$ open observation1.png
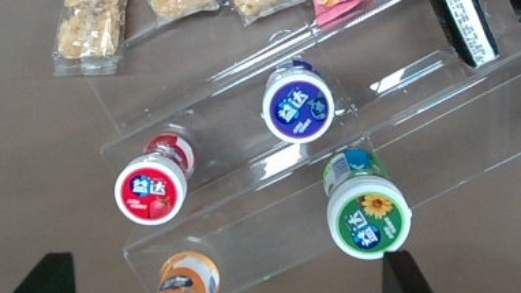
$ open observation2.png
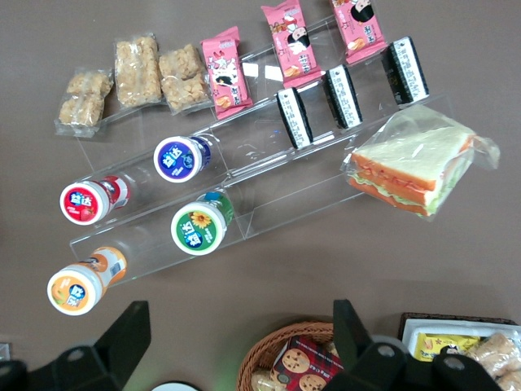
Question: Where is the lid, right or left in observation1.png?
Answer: right

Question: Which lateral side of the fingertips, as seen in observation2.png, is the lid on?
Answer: left

